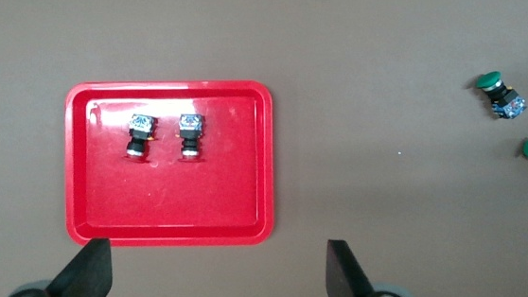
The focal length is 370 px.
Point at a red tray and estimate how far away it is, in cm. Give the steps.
Pixel: (162, 199)
Edge pixels: (65, 164), (271, 162)
Size in pixels = √((271 - 65)² + (164 - 162)²) = 206 px
Real size ≈ 33.3 cm
Distance from the camera = focal length · real size / size in pixels = 370 · 33.3 / 206 = 59.8 cm
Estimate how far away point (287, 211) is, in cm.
61.9
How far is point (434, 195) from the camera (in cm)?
62.3
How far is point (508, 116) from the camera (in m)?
0.605
